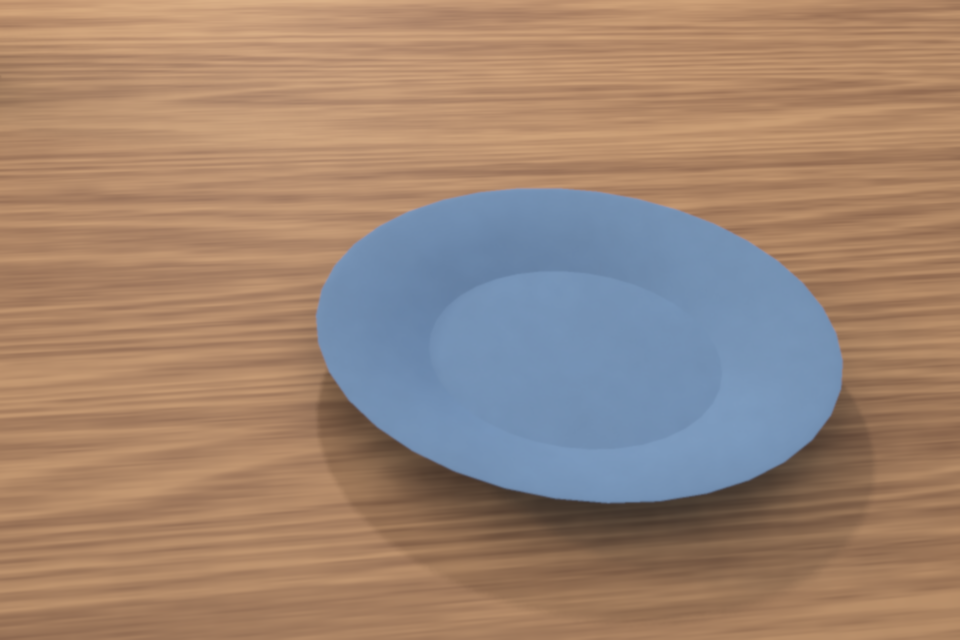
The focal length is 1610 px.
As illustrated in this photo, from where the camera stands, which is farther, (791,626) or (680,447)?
(680,447)

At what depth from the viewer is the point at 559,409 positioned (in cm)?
53.8

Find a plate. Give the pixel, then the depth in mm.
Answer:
[579, 345], 568 mm

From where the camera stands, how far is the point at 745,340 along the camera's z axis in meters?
0.570

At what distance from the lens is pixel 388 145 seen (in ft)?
2.231

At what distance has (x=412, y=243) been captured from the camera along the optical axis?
59.5cm

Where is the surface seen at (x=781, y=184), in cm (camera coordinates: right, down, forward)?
(12.7, -5.7, 67.8)

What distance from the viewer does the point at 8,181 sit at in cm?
63.4

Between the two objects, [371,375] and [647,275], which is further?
[647,275]

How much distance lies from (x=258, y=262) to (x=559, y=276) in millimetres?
112

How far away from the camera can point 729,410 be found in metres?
0.539

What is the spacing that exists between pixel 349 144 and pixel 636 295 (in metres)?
0.154

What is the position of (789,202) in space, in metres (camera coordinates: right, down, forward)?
(0.128, -0.049, 0.667)

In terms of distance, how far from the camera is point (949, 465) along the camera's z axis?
1.757ft

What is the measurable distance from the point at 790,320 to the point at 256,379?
189 millimetres

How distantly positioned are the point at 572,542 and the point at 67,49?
0.371 meters

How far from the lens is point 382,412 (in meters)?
0.511

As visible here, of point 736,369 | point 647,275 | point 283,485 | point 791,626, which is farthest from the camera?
point 647,275
